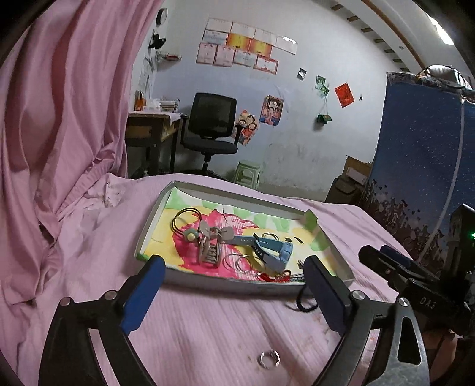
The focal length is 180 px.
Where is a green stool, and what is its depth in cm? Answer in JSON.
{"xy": [248, 174], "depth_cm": 198.2}
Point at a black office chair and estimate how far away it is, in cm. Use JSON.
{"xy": [212, 125], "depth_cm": 170.4}
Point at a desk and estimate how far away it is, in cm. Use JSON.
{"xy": [151, 125], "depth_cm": 79.2}
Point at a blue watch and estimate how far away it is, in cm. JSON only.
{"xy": [272, 248], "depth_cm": 28.9}
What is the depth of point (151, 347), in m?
0.119
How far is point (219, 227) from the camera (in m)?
0.335
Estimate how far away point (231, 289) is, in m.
0.206
